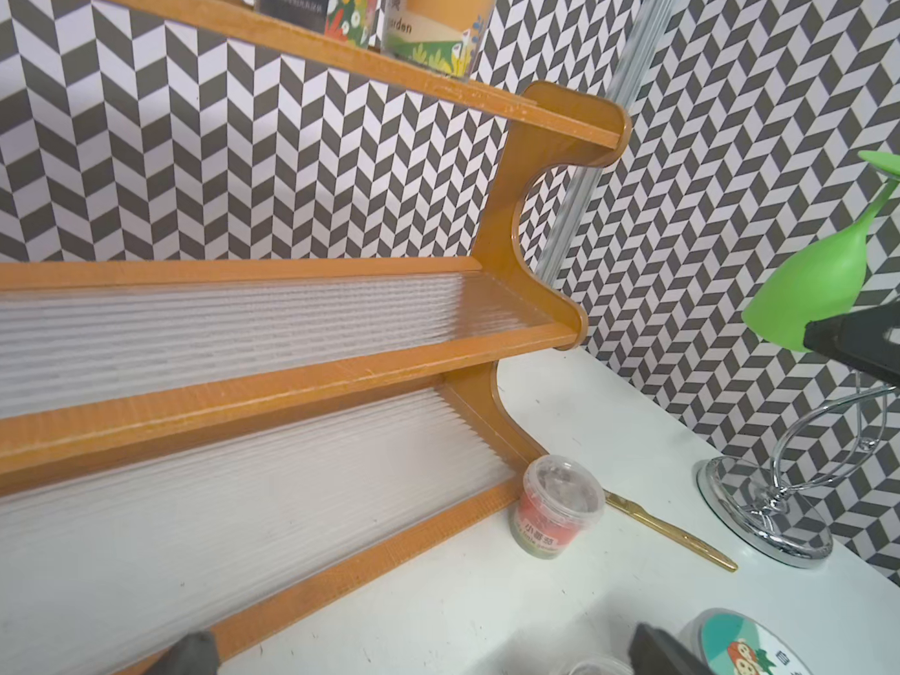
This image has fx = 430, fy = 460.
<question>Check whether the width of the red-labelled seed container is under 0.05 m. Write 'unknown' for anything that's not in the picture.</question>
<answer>no</answer>
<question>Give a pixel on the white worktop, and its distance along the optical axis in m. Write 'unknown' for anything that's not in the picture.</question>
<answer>611,416, 0.610 m</answer>
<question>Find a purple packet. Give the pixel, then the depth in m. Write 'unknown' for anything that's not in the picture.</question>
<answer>unknown</answer>
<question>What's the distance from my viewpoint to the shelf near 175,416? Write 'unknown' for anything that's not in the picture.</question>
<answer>approx. 0.196 m</answer>
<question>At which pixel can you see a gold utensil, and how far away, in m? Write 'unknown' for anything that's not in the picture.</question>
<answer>670,529, 0.454 m</answer>
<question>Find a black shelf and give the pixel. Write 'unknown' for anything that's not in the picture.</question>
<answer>unknown</answer>
